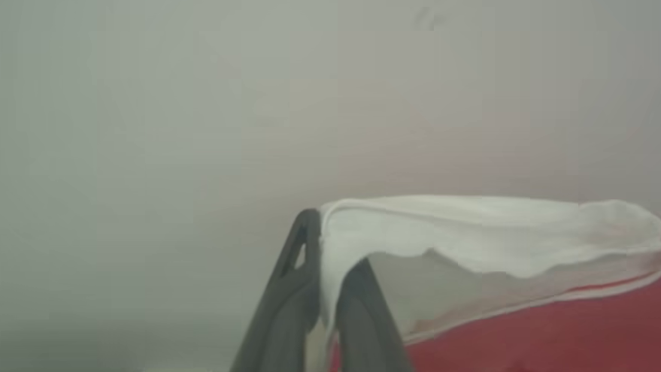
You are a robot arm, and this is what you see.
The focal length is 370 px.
Prompt: What's the z-distance of the plain pale wall at (157, 122) from the camera, in cm? Just the number.
Response: 31.6

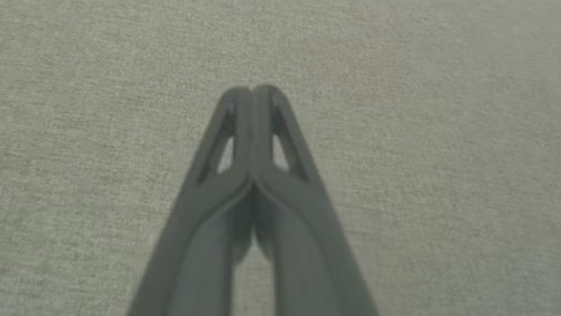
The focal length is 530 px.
Prompt: What's the z-distance of the spot at pixel (500, 310) from the camera, in cm? Just the number.
Response: 23.3

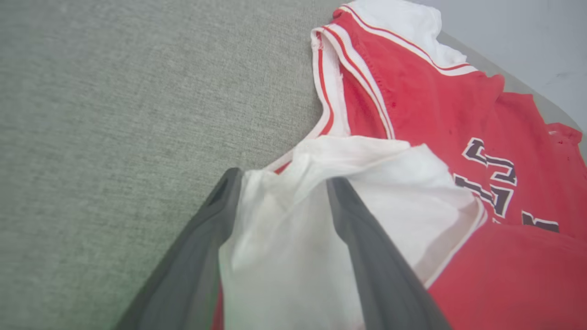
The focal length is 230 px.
Prompt: What's the z-distance of the spot at pixel (51, 227) from the camera, in cm? Just the number.
Response: 8.6

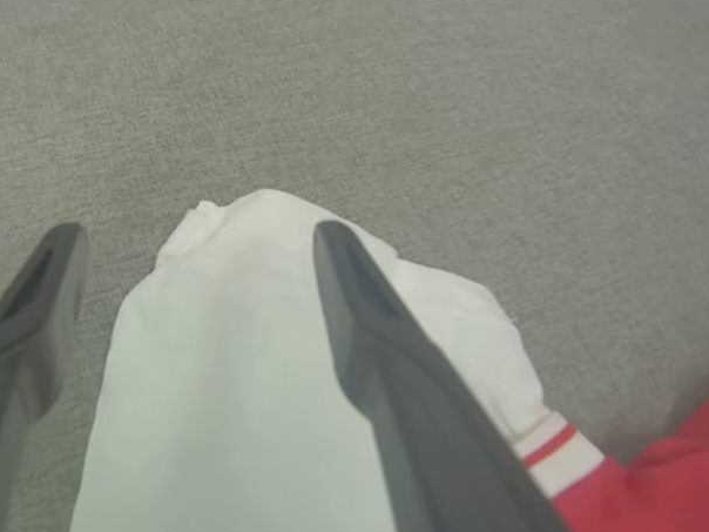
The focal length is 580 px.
Prompt: What's the z-distance of the spot at pixel (203, 12) from the camera, in cm? Just the number.
Response: 24.2

